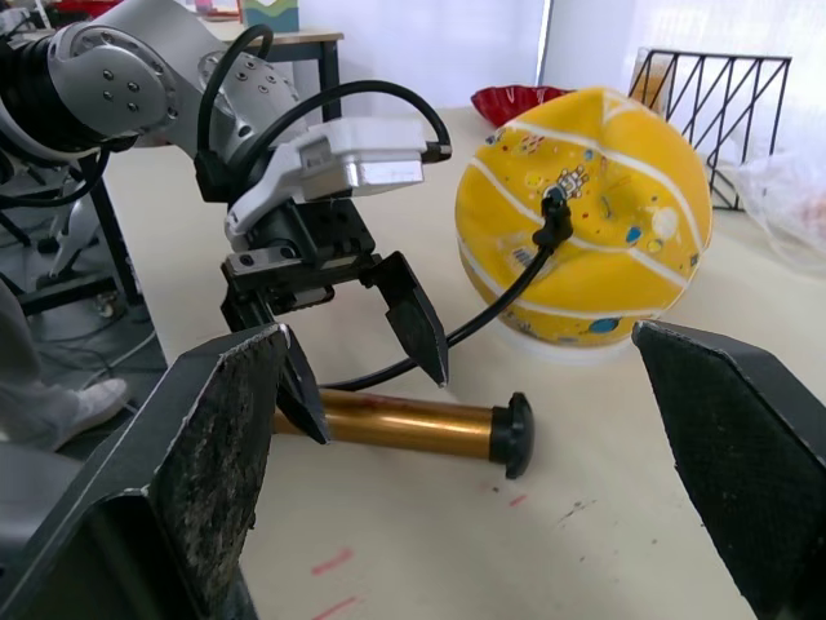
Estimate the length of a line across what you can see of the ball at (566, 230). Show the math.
Real span ≈ 16.3 cm
Opposite edges: (481, 295), (687, 140)
Span in the image = √((687 - 481)² + (295 - 140)²) = 258 px
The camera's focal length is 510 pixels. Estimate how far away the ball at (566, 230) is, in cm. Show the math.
Distance = focal length × real span / span in the image = 510 × 16.3 / 258 = 32.2 cm
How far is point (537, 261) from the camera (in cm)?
31.6
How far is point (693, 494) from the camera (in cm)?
8.4
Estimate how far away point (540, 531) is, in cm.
24.8
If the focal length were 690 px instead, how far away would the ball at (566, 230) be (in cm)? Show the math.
Distance = focal length × real span / span in the image = 690 × 16.3 / 258 = 43.6 cm
